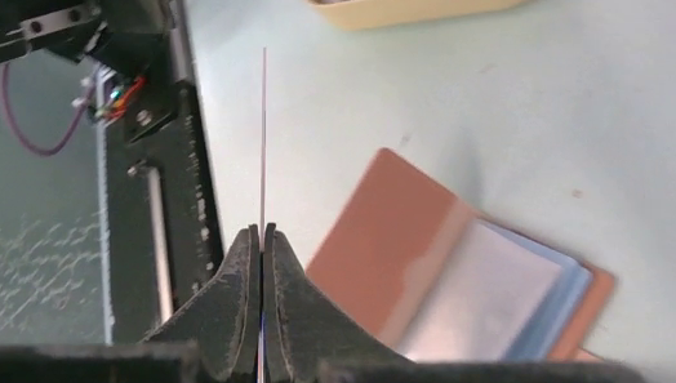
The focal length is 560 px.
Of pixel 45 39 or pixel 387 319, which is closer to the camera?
pixel 45 39

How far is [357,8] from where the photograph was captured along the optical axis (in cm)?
41.2

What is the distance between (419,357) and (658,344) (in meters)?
0.121

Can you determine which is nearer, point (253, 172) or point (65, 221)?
point (253, 172)

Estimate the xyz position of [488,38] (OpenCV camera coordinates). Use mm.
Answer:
(101, -105, 393)

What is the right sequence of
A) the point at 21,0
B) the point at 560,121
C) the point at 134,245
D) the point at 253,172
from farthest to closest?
the point at 134,245
the point at 253,172
the point at 560,121
the point at 21,0

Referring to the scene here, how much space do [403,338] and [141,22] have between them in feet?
0.776

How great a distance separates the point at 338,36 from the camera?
1.519 feet

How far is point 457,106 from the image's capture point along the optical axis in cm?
38.8

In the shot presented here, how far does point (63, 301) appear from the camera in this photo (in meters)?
0.521

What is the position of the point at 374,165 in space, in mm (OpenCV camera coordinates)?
(19, -15, 319)

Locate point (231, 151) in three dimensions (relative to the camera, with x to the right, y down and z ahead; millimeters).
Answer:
(-95, -35, 482)

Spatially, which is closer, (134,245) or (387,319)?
(387,319)

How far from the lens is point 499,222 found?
348mm

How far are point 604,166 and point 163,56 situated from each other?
0.426 meters

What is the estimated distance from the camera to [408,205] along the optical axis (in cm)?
33.0

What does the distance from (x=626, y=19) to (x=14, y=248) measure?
2.027 ft

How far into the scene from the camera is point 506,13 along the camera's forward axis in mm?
393

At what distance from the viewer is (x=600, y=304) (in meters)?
0.307

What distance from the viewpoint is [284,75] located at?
47.9 centimetres

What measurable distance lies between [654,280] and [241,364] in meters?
0.290

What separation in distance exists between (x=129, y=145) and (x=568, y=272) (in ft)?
1.377

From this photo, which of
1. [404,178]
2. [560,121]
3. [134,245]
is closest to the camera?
[404,178]
